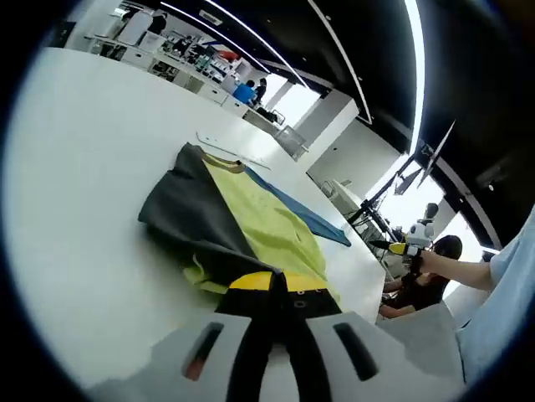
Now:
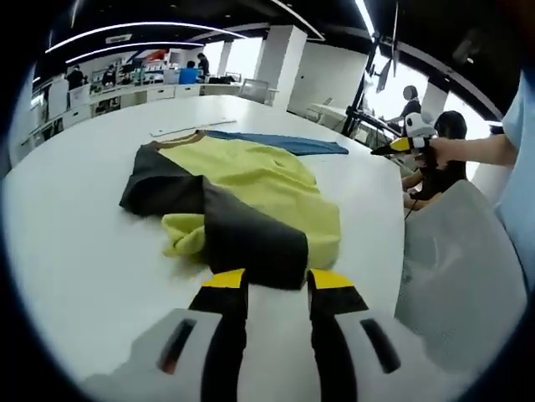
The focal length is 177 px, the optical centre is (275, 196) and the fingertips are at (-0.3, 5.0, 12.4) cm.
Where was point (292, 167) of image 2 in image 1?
[309, 247]
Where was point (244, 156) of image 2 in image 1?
[272, 214]
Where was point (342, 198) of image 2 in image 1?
[334, 288]
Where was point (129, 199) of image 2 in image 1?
[156, 205]
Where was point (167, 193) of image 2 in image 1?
[199, 220]
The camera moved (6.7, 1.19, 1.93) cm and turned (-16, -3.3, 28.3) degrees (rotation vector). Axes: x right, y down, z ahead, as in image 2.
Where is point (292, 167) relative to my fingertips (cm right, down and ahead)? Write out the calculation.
Same point in image 1: (309, 247)
Lens distortion: small
Corrected for the turn = (309, 247) rotated by (16, 3.3, -28.3) degrees = (326, 174)
Parallax in x = 326 - 292 = 34 px
Pixels from centre = 326 - 275 = 51 px
Depth = (focal length · move right - pixels from centre · move ahead) / parallax = (177 · 6.7 - 51 · 1.93) / 34 = (1185.9 - 98.43) / 34 = 1087.47 / 34 = 32.0 cm
Right of the camera = (x - centre x) · depth / focal length = (292 - 275) · 32.0 / 177 = 3.1 cm
Down from the camera = (y - centre y) · depth / focal length = (167 - 196) · 32.0 / 177 = -5.2 cm
Offset = (right, down, depth) - fingertips = (3.1, -5.2, 32.0) - (-0.3, 5.0, 12.4) = (3.4, -10.2, 19.6) cm
Between the fingers? no
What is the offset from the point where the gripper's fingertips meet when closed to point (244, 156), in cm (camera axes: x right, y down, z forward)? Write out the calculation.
Same point in image 1: (272, 214)
Lens distortion: small
Corrected for the turn = (272, 214) rotated by (16, 3.3, -28.3) degrees = (279, 163)
Parallax in x = 279 - 244 = 35 px
Pixels from centre = 279 - 275 = 4 px
Depth = (focal length · move right - pixels from centre · move ahead) / parallax = (177 · 6.7 - 4 · 1.93) / 35 = (1185.9 - 7.72) / 35 = 1178.18 / 35 = 33.7 cm
Right of the camera ≈ -6.2 cm
Down from the camera ≈ -7.8 cm
Offset = (right, down, depth) - fingertips = (-6.2, -7.8, 33.7) - (-0.3, 5.0, 12.4) = (-5.9, -12.8, 21.3) cm
Between the fingers? no
